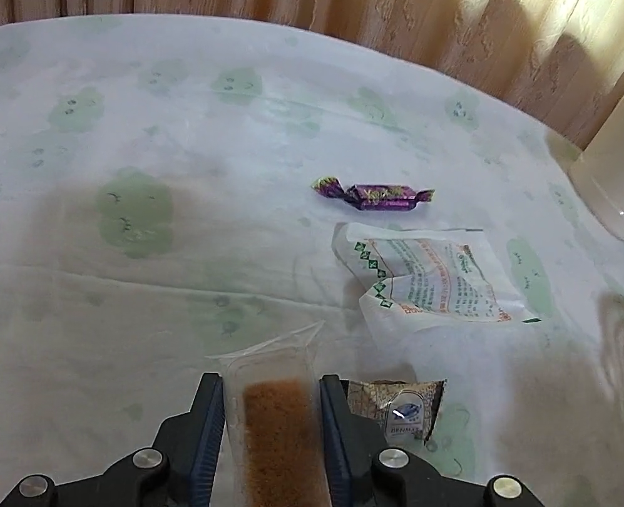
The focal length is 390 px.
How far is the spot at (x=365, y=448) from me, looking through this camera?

8.3 centimetres

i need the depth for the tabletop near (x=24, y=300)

14.8 centimetres

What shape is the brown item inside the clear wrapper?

A long rectangular bar

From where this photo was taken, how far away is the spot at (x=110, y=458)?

12.1 centimetres

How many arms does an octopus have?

Eight

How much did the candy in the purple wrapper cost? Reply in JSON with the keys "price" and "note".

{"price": null, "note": "The price can't be told from the photo."}

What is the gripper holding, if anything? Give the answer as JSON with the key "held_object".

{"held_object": "a brown bar-shaped item in a clear plastic wrapper"}

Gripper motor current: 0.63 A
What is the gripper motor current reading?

0.63 A

